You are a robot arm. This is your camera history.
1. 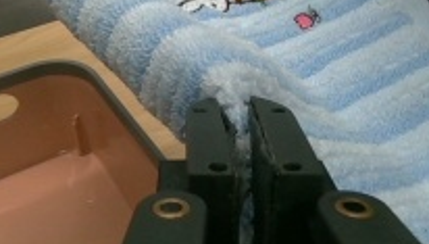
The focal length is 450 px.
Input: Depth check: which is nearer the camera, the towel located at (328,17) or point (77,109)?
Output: the towel located at (328,17)
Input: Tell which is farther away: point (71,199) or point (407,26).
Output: point (71,199)
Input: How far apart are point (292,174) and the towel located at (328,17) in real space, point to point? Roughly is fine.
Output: approx. 12cm
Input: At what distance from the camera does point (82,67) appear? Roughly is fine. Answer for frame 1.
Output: approx. 32cm
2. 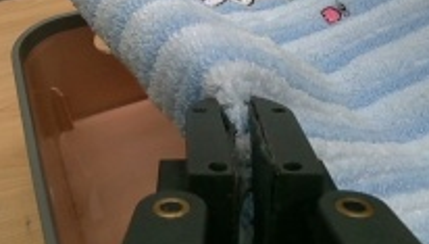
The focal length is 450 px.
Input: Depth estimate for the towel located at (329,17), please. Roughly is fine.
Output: approx. 18cm
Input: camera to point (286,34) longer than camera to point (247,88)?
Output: yes
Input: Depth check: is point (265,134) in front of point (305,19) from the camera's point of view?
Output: yes
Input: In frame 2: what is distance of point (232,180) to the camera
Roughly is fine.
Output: approx. 8cm
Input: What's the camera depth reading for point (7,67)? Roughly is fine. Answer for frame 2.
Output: approx. 40cm
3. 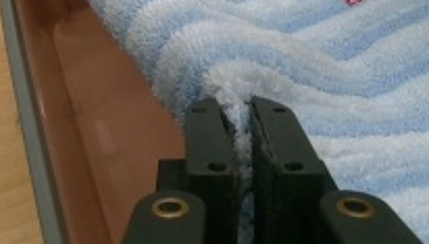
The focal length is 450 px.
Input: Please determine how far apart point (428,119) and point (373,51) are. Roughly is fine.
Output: approx. 3cm
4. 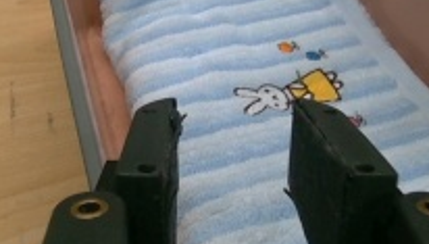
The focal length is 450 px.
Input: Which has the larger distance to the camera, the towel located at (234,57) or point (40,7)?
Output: point (40,7)
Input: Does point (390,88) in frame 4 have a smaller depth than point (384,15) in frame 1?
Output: no
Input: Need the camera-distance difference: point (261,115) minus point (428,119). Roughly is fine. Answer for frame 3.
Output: approx. -6cm
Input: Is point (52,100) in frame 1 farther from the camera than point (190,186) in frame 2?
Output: yes
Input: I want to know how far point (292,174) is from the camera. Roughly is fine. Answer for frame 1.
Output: approx. 8cm
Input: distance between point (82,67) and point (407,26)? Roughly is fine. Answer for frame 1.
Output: approx. 22cm
